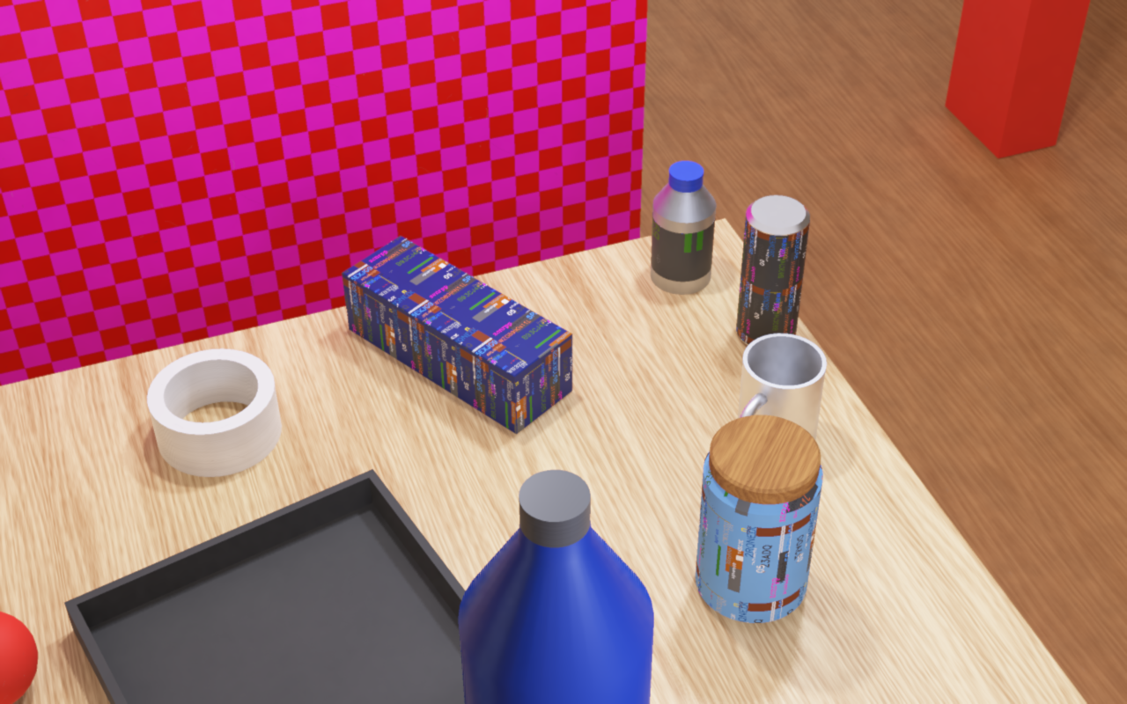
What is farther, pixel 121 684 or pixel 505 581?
pixel 121 684

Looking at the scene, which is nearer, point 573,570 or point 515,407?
point 573,570

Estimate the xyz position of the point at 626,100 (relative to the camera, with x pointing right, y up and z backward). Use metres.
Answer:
(0.067, 0.268, -1.691)

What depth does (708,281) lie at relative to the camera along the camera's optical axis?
4.759 feet

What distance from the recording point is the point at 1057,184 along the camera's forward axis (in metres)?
2.642

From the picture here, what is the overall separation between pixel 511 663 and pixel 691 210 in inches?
30.16

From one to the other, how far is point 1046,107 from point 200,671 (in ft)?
6.477

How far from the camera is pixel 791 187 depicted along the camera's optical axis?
2.639m

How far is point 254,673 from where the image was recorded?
112.3cm

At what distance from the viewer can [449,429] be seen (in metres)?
1.312

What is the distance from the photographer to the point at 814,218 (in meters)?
2.575

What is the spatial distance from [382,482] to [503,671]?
0.555 m

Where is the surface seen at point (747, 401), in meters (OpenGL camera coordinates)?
(0.146, -0.039, -1.257)

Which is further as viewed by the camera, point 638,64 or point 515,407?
point 638,64

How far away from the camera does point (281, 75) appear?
1.526 metres

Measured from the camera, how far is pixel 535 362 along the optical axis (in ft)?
4.195

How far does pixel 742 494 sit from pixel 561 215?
741 millimetres
